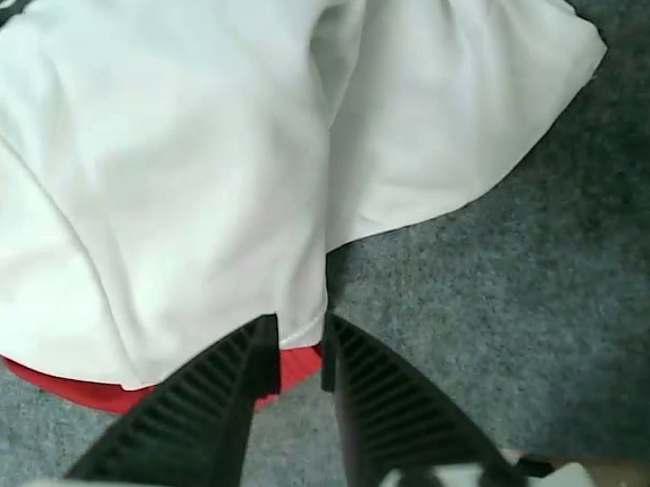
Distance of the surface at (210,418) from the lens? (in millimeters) 91 millimeters.
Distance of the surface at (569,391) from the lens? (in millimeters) 235 millimeters.
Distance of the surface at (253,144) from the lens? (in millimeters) 180 millimeters.
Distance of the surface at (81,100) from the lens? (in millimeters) 180 millimeters.
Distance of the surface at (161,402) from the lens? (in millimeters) 95 millimeters.
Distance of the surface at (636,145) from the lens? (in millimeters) 225 millimeters.
